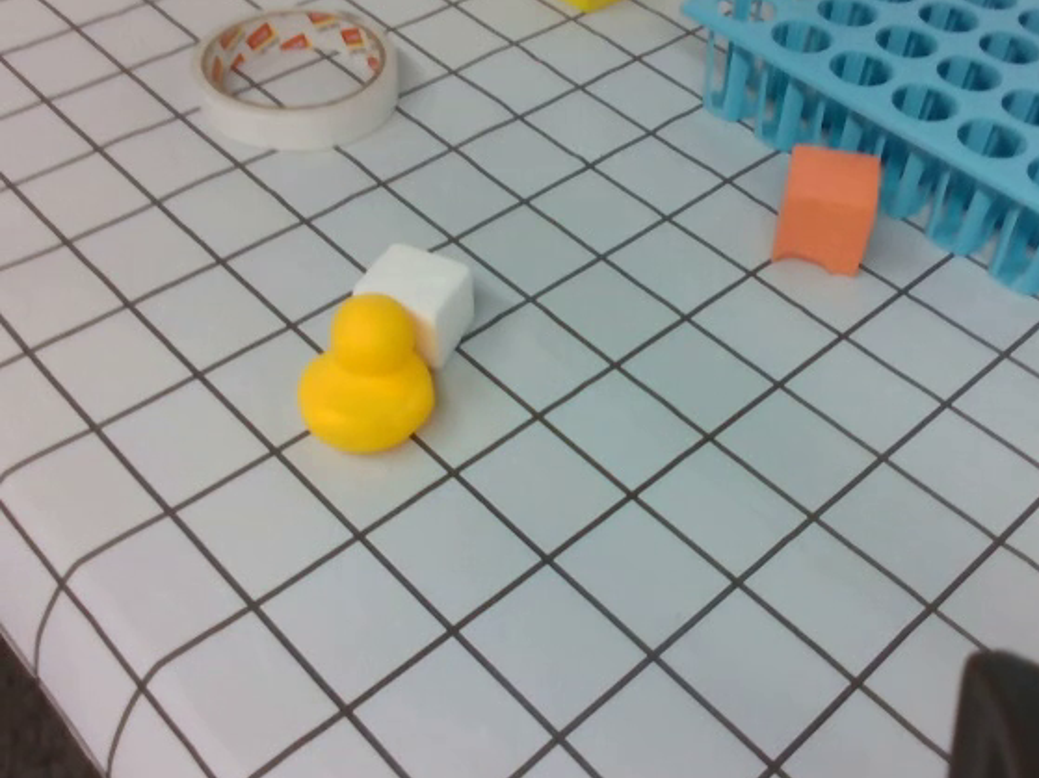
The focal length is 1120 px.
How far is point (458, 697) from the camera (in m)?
0.330
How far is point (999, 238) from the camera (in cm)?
46.3
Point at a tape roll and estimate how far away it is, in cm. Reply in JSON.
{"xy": [274, 34], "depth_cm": 58.1}
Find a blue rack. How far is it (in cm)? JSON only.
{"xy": [1013, 90], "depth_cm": 48.4}
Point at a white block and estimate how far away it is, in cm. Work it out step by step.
Position in the image: (432, 285)
Edge pixels: (383, 253), (465, 331)
Size in pixels = √((465 − 383)² + (331 − 253)²) = 113 px
Actual size ≈ 4.2 cm
Depth = focal length × actual size ÷ size in pixels = 1120 × 4.2 ÷ 113 = 41.6 cm
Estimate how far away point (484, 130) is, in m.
0.539
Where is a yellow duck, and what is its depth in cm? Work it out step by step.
Position in the image: (365, 396)
Edge pixels: (337, 446), (409, 316)
Size in pixels = √((409 − 337)² + (446 − 316)²) = 149 px
Actual size ≈ 5.2 cm
Depth = focal length × actual size ÷ size in pixels = 1120 × 5.2 ÷ 149 = 39.1 cm
